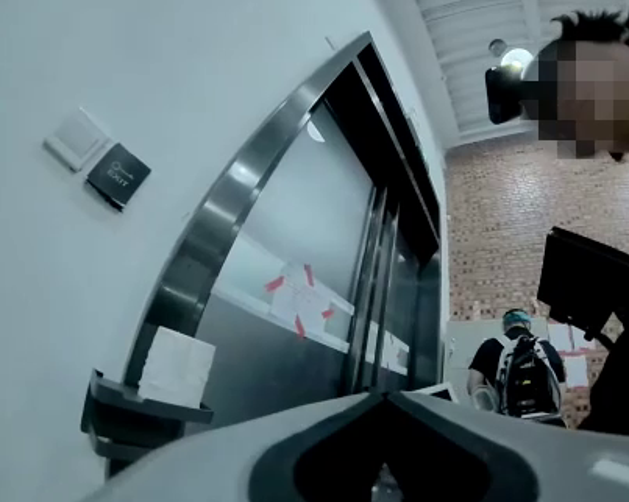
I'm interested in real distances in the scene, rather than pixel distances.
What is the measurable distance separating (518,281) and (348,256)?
221.7 cm

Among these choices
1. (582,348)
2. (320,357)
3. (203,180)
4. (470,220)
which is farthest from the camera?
(470,220)

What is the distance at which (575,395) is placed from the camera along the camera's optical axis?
99.4cm

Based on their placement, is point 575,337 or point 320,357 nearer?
point 320,357

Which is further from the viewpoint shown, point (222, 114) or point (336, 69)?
point (336, 69)

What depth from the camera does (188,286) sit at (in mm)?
426

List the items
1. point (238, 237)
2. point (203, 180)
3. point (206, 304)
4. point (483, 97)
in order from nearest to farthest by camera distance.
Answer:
1. point (203, 180)
2. point (206, 304)
3. point (238, 237)
4. point (483, 97)

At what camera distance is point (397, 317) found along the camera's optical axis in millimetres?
1655

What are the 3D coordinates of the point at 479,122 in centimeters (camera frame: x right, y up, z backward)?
(312.1, 278.9, -376.0)

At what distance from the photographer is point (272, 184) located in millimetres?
949

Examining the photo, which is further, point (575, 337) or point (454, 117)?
point (454, 117)

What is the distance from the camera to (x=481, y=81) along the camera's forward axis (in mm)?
3224

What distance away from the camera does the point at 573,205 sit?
77.56 inches

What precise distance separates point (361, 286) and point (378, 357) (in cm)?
42.7

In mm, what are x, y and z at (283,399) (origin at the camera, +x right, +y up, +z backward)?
(-138, -523, -769)

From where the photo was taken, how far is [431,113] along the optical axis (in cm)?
372.3

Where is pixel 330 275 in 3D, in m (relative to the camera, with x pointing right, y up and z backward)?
(0.072, -0.114, -1.133)

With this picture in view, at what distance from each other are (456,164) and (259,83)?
14.169ft

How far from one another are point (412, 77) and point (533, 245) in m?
3.311

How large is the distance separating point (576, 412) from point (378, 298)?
215.9 centimetres

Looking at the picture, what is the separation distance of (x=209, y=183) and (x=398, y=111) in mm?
1924

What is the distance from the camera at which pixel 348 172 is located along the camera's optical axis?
1449 millimetres

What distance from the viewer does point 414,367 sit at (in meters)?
1.702
